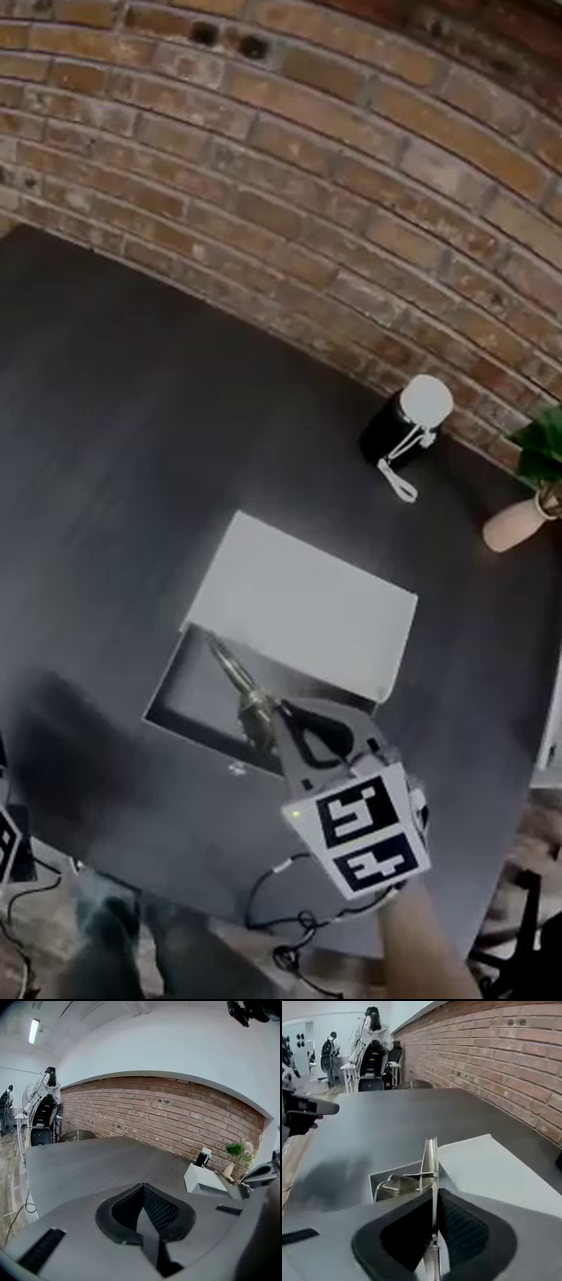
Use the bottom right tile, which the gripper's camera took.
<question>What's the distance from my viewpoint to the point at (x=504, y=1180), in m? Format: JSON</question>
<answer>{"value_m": 0.185}</answer>
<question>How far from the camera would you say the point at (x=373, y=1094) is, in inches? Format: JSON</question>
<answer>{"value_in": 26.5}</answer>
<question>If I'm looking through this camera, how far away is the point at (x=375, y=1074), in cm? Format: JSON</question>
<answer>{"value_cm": 145.6}</answer>
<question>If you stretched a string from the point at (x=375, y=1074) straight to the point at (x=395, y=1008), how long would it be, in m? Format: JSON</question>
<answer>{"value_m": 2.210}</answer>
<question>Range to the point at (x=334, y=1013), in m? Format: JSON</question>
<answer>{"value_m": 2.514}</answer>
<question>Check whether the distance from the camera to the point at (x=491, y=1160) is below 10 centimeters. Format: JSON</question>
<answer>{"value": false}</answer>
